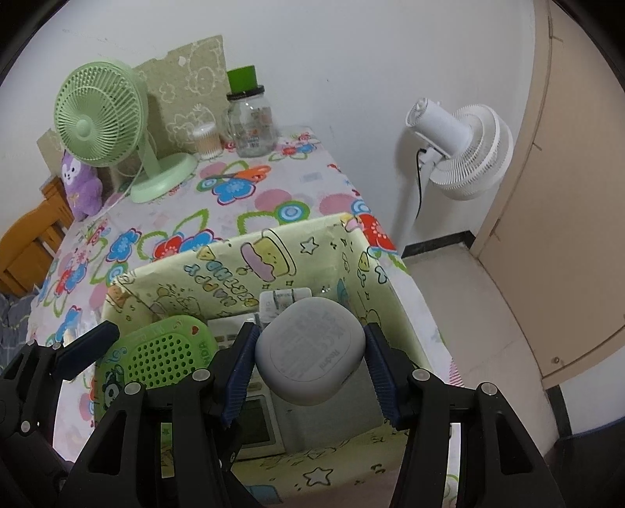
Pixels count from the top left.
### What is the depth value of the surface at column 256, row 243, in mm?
160

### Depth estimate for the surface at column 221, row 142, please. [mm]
496

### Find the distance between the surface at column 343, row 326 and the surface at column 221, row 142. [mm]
559

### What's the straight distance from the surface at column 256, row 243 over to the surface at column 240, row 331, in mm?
70

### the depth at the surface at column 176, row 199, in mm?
381

